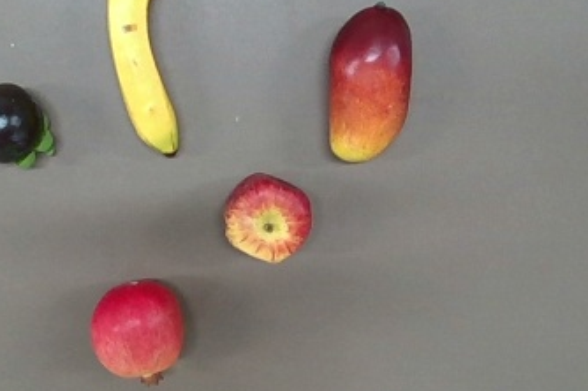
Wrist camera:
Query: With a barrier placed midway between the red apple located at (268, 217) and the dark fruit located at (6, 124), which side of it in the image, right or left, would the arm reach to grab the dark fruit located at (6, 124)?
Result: left
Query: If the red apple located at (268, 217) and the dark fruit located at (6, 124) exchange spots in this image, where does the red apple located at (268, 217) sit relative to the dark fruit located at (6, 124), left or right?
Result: left
